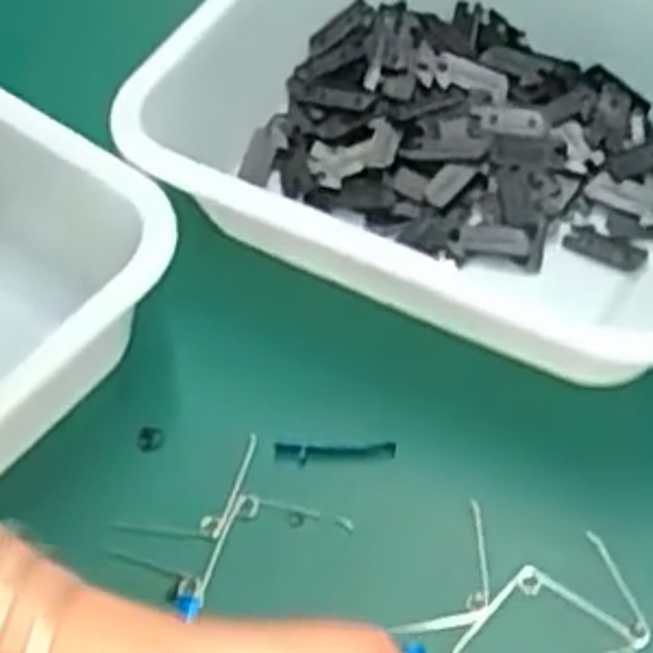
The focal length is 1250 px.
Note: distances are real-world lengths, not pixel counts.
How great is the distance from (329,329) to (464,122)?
110 mm

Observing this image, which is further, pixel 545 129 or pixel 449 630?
pixel 545 129

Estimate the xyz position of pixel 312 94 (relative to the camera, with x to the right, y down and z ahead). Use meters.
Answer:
(-0.006, -0.104, 0.556)

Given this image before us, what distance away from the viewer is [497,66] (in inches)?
21.15

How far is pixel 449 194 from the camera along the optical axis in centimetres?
51.5

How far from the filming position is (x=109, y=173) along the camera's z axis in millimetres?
479

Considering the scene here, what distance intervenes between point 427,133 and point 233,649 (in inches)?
11.20

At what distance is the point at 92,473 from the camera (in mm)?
470

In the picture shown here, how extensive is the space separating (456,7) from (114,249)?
0.186 metres

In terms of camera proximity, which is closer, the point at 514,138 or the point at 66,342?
the point at 66,342

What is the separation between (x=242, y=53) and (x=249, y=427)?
6.42 inches

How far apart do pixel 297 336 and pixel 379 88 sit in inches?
4.97

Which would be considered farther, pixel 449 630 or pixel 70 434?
pixel 70 434

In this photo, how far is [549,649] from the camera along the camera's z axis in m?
0.408

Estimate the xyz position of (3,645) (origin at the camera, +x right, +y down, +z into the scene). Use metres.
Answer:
(-0.077, 0.076, 0.309)

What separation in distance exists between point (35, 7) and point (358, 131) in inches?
41.62

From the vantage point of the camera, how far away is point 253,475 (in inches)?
18.08

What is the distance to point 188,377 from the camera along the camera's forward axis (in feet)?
1.614

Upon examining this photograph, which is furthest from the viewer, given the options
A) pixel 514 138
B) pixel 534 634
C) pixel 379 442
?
pixel 514 138

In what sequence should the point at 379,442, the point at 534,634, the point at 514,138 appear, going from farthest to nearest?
the point at 514,138 > the point at 379,442 > the point at 534,634

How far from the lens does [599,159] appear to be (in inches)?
20.23

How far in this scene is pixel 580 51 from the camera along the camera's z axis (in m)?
0.530

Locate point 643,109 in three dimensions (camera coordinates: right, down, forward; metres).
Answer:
(0.136, -0.093, 0.525)
